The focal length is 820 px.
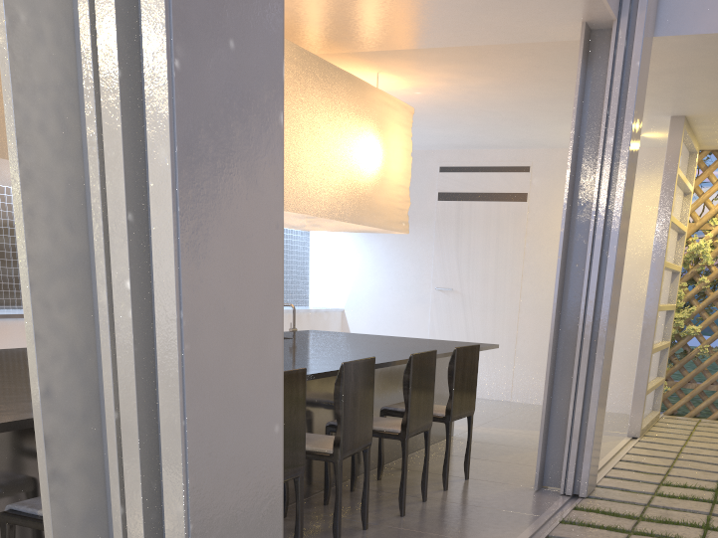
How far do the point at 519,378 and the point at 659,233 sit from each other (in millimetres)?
1213

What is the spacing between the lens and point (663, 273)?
3429 millimetres

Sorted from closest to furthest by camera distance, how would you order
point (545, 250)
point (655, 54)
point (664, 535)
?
point (664, 535)
point (655, 54)
point (545, 250)

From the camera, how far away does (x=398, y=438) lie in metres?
2.05

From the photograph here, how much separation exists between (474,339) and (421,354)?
2.42 metres

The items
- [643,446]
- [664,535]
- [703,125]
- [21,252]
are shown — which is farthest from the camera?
[703,125]

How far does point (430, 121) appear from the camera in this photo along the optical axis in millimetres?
3869

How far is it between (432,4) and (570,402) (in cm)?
107

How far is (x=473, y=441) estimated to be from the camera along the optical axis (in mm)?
3173

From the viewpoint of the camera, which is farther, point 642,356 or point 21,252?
point 642,356

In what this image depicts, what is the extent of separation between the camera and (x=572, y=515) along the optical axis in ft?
6.92

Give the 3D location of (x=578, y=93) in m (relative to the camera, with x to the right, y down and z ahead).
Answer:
(0.57, -0.43, 2.38)

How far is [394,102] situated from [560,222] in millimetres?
1524

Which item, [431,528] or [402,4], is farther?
[402,4]

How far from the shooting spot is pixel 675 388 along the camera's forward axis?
13.6ft

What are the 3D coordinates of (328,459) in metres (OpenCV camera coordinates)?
(-0.07, 0.40, 1.76)

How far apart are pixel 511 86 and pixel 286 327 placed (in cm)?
170

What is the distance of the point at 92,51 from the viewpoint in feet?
2.24

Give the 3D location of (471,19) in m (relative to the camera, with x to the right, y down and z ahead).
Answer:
(0.29, -0.60, 2.43)

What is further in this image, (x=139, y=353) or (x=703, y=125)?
(x=703, y=125)

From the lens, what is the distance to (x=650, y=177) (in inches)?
163

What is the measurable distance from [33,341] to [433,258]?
13.0 ft

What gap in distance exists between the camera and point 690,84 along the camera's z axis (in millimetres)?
2938
